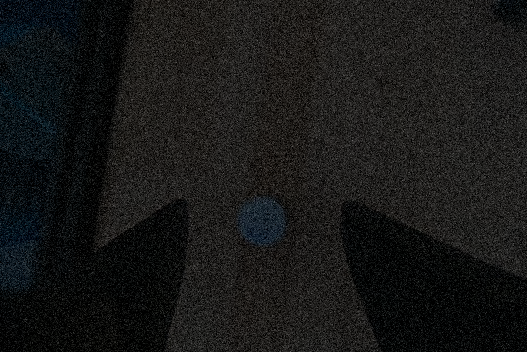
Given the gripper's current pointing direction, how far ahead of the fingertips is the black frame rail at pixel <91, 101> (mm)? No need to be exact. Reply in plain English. The forward offset of the black frame rail at pixel <91, 101> from the gripper's fingertips along the gripper's axis is 81 mm.
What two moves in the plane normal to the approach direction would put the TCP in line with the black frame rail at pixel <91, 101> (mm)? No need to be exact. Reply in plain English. Getting the TCP in line with the black frame rail at pixel <91, 101> takes 81 mm to the left and 18 mm up.
